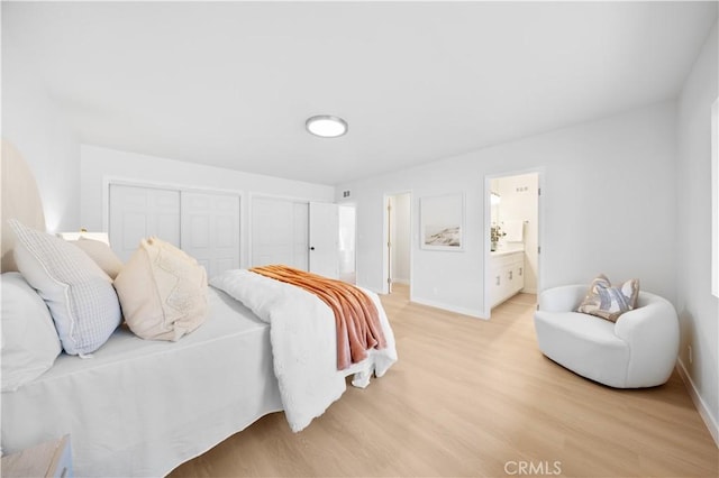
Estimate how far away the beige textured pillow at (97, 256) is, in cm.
160.2
